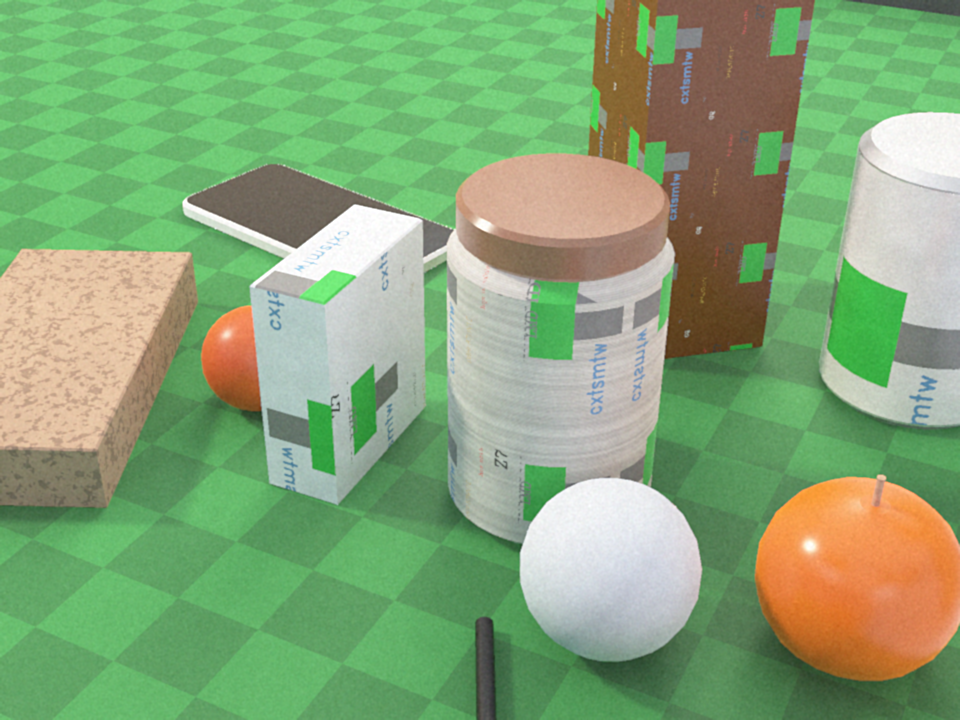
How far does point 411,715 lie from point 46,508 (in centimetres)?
17.0

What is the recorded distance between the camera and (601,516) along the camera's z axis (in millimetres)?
374

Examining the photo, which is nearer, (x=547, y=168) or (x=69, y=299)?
(x=547, y=168)

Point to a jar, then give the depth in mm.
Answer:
(553,332), 391 mm

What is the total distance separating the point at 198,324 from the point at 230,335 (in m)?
0.089

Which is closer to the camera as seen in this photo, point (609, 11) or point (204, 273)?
point (609, 11)

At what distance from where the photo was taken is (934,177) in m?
0.455

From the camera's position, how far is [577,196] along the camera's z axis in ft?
1.328

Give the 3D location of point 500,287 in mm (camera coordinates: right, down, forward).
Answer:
(6, -23, 391)

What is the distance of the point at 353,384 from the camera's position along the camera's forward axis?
453 millimetres

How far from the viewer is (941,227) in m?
0.460

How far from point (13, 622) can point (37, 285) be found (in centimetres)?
18.6

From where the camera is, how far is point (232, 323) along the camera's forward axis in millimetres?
496

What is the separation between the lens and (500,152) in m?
0.748

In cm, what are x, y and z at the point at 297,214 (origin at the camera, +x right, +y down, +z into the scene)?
(-9.5, -7.6, 65.5)

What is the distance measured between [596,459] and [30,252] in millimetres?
302

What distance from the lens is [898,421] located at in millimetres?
506

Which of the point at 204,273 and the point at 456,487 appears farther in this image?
the point at 204,273
